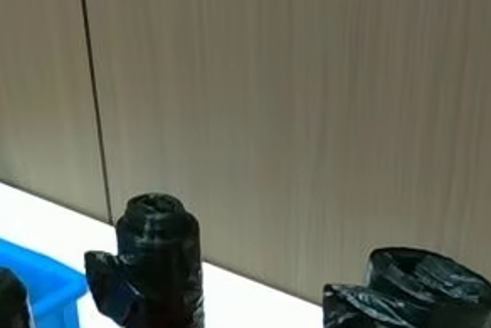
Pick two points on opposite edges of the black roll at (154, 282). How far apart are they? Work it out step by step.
Physical size ≈ 5.2 cm
Edges: (90, 285), (201, 281)
Size in the image = sqrt((201 - 90)^2 + (285 - 281)^2) = 111 px
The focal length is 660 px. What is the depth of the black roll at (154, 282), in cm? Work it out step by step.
Distance = focal length * physical size / size in the image = 660 * 5.2 / 111 = 30.9 cm
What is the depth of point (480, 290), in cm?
22.3
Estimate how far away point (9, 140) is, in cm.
74.0
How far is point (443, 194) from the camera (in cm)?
40.8
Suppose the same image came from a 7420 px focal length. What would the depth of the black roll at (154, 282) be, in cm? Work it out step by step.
Distance = focal length * physical size / size in the image = 7420 * 5.2 / 111 = 347.6 cm
